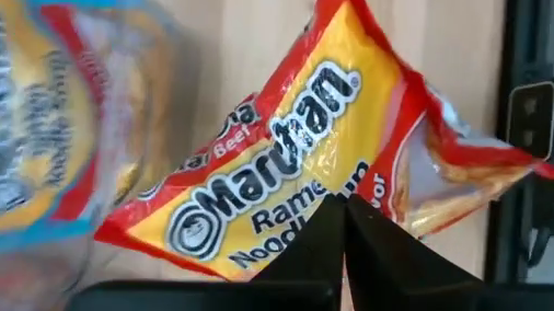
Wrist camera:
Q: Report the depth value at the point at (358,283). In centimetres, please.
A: ~8.3 centimetres
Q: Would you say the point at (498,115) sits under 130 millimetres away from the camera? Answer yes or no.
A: no
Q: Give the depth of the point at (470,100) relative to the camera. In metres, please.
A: ~0.226 metres
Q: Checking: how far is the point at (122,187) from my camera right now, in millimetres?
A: ~211 millimetres
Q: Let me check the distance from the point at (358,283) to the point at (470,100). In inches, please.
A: ~7.6 inches
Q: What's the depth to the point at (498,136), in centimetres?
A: ~22.1 centimetres
